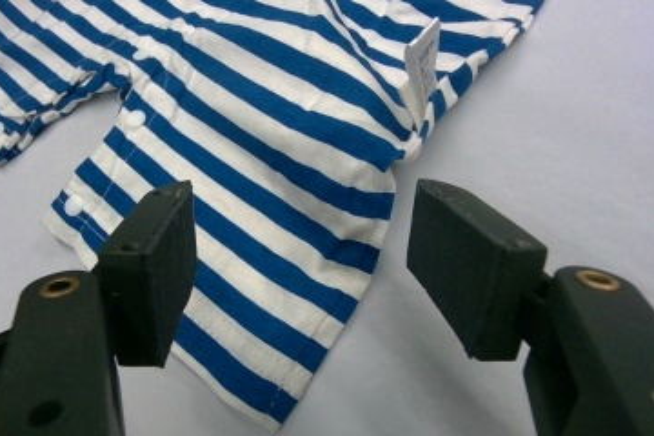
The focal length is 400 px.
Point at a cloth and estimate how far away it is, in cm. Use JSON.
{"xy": [264, 115], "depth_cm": 14.8}
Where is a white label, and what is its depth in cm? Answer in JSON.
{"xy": [422, 49], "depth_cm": 11.0}
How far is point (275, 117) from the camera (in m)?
0.144
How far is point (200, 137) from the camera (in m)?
0.176
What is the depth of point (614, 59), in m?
0.137
